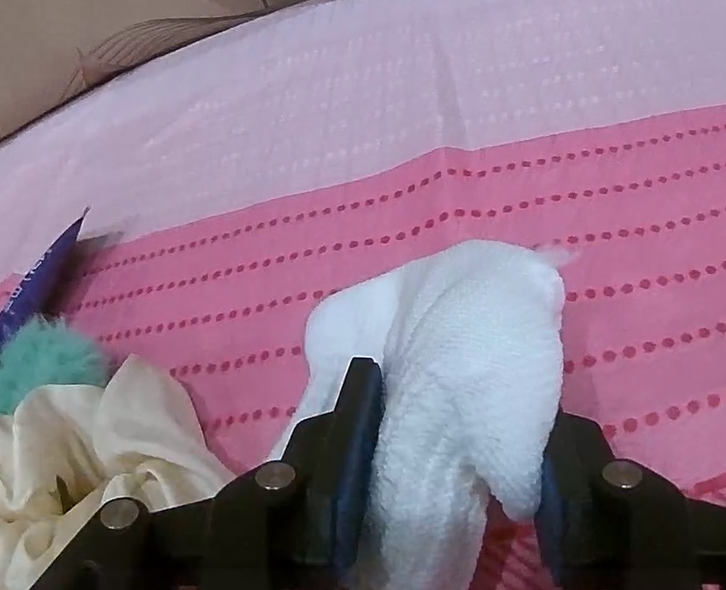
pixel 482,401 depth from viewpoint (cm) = 9.5
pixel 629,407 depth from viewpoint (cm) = 11.6
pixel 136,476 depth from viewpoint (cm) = 11.6
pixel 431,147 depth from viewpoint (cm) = 19.6
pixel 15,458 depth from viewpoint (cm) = 11.4
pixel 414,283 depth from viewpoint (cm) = 12.6
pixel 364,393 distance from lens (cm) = 10.5
